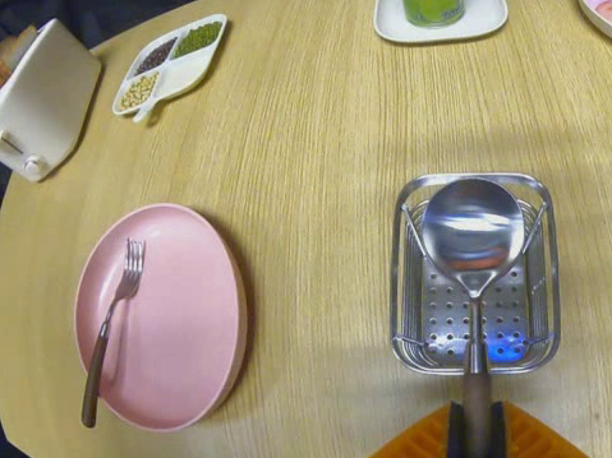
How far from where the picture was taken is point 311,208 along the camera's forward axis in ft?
1.078

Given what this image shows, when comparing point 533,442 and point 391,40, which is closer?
point 533,442

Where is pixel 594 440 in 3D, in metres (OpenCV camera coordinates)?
(0.160, 0.154, 0.179)

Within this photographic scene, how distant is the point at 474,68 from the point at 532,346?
10.83 inches

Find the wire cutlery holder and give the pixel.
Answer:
[477,334]

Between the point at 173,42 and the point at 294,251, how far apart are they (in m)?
0.423

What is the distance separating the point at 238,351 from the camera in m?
0.286

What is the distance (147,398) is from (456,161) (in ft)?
1.121

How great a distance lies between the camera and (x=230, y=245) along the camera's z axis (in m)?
0.349

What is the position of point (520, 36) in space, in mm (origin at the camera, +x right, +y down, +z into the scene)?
(185, -219, 324)

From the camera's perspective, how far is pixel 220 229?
1.183 ft

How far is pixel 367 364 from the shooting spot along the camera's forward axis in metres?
0.263

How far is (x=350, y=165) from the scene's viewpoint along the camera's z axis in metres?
0.331

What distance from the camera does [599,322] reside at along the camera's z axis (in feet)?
0.678

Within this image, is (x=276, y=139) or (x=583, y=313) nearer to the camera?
(x=583, y=313)

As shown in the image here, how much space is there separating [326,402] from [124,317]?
8.40 inches

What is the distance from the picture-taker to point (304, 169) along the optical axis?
34.8cm

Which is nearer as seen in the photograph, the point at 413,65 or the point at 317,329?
the point at 317,329

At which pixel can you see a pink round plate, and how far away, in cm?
(180, 339), 32.8 cm

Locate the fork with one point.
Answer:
(110, 320)
